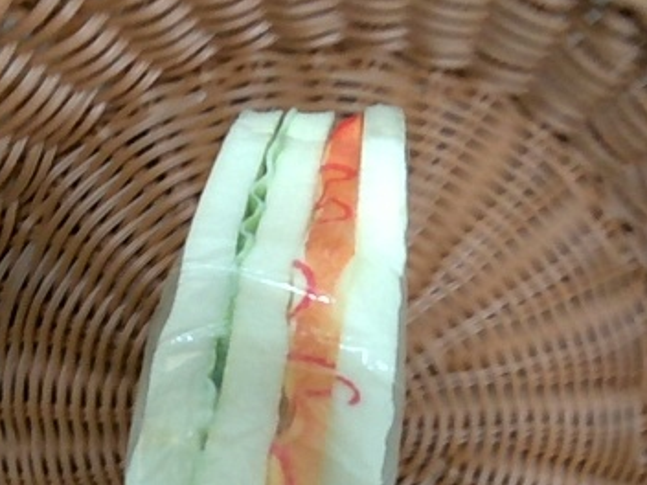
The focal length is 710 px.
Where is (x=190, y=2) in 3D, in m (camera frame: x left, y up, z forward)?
(0.035, 0.062, 0.194)

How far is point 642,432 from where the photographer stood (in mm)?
225

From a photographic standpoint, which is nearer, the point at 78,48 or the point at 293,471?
the point at 293,471

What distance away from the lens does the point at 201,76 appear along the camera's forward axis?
215 mm

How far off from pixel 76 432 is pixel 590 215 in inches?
6.83

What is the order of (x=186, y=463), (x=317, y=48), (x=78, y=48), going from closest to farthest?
(x=186, y=463) < (x=78, y=48) < (x=317, y=48)

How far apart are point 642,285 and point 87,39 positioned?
0.176m

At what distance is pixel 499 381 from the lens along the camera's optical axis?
0.728 ft

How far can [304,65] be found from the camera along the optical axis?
8.50 inches

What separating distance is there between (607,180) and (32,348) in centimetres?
18.3

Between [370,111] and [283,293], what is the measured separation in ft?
0.187

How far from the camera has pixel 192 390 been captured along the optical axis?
138 mm

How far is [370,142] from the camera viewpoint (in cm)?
17.1

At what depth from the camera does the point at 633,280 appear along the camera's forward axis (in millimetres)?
223

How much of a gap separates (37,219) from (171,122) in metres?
0.050

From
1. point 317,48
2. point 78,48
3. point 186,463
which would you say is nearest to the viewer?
point 186,463

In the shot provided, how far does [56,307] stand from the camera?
0.218 metres

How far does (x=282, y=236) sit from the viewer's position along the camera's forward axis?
15.5 cm

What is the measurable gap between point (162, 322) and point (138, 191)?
75 mm

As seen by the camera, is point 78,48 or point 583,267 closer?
point 78,48

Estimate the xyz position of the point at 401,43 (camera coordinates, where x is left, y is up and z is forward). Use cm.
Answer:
(-2.2, 5.6, 21.2)

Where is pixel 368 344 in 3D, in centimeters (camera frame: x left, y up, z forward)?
(-0.9, -2.1, 14.5)

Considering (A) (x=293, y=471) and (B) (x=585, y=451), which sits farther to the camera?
(B) (x=585, y=451)
